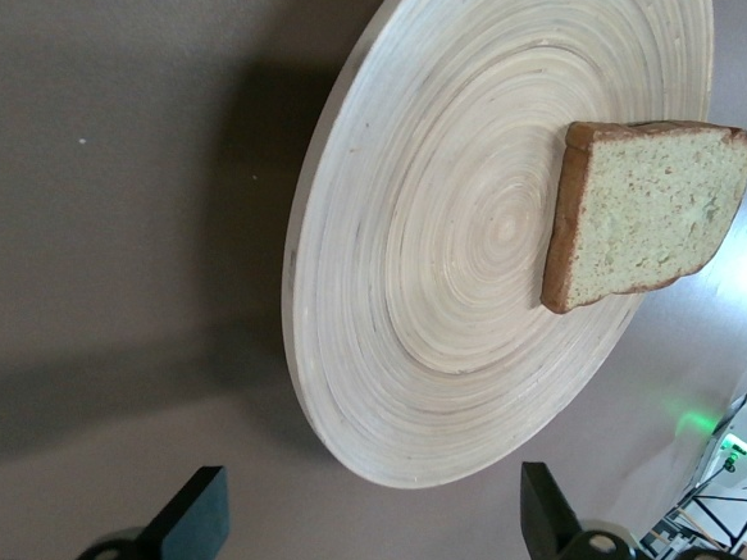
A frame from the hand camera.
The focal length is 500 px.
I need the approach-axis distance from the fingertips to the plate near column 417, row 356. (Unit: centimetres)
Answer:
10.0 centimetres
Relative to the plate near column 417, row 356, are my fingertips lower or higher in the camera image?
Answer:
lower
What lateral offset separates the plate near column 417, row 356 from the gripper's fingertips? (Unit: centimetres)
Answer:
1.5 centimetres right
